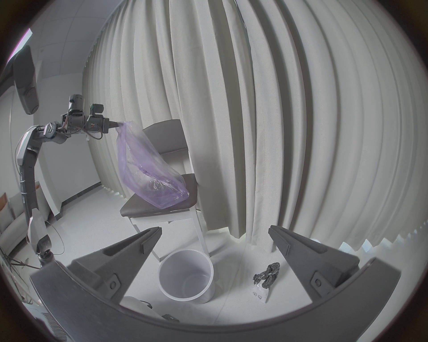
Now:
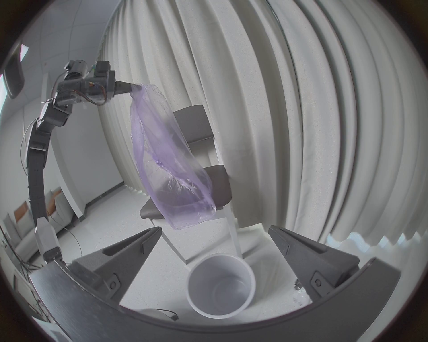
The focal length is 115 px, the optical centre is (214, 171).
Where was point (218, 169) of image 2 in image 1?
[191, 177]
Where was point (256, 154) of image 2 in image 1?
[222, 167]
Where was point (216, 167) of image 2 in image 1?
[189, 175]
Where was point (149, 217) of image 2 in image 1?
[128, 215]
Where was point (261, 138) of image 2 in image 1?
[225, 155]
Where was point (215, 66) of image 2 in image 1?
[193, 90]
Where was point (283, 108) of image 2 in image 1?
[242, 133]
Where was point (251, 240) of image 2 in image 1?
[217, 241]
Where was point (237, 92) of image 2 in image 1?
[209, 114]
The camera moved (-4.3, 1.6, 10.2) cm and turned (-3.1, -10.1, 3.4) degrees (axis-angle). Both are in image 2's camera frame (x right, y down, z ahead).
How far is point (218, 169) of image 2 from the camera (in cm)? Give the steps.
In image 1: (191, 177)
Lens distortion: small
With the camera's turn undone = (191, 177) rotated by (3.1, 10.1, -3.4) degrees = (212, 171)
Shift in x = 212 - 218 = -6 px, too small to triangulate
Depth by eye ≈ 61.8 cm
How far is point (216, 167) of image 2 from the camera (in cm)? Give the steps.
In image 1: (189, 175)
Lens distortion: small
With the camera's turn undone = (189, 175) rotated by (3.1, 10.1, -3.4) degrees = (210, 170)
Shift in x = 210 - 216 = -6 px, too small to triangulate
Depth by eye ≈ 65.3 cm
